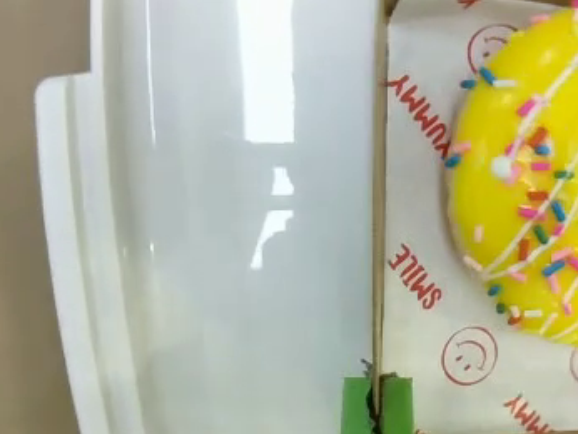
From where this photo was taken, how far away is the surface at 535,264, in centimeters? 14.3
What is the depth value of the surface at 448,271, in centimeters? 16.7
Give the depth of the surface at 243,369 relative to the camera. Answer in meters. 0.174
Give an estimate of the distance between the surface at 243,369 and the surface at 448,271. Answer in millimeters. 67
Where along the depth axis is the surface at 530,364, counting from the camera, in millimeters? 169
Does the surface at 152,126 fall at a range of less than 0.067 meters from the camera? No
